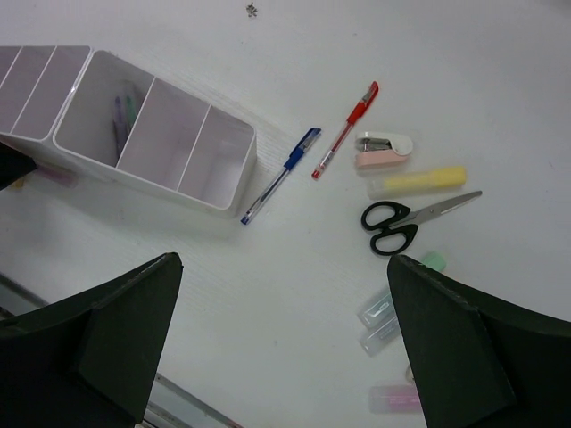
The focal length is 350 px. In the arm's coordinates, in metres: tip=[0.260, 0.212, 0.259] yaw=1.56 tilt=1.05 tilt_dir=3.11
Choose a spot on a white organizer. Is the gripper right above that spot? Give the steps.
White organizer: pixel (175, 147)
Spot straight below the gripper: (276, 273)
Offset right in the picture ≈ -0.117 m
Offset up in the picture ≈ 0.142 m
Picture right, in the arm's axes = (cos(yaw), sin(yaw)) = (cos(1.56), sin(1.56)) = (0.011, 1.000)
Picture up, in the arm's axes = (-sin(yaw), cos(yaw)) = (-1.000, 0.011)
Move = offset right × picture right + offset up × picture up = -0.117 × (0.011, 1.000) + 0.142 × (-1.000, 0.011) = (-0.143, -0.115) m
New position = tip + move = (0.260, 0.212) + (-0.143, -0.115) = (0.117, 0.097) m
Length of the move = √((-0.143)² + (-0.115)²) = 0.184 m
Lined up (within 0.02 m)? 0.184 ≥ 0.02, so no
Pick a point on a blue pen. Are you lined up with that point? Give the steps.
Blue pen: pixel (308, 140)
Spot straight below the gripper: (276, 273)
Offset right in the picture ≈ 0.038 m
Offset up in the picture ≈ 0.159 m
Picture right, in the arm's axes = (cos(yaw), sin(yaw)) = (cos(1.56), sin(1.56)) = (0.011, 1.000)
Picture up, in the arm's axes = (-sin(yaw), cos(yaw)) = (-1.000, 0.011)
Move = offset right × picture right + offset up × picture up = 0.038 × (0.011, 1.000) + 0.159 × (-1.000, 0.011) = (-0.159, 0.040) m
New position = tip + move = (0.260, 0.212) + (-0.159, 0.040) = (0.101, 0.252) m
Length of the move = √((-0.159)² + 0.040²) = 0.164 m
Lined up (within 0.02 m)? 0.164 ≥ 0.02, so no
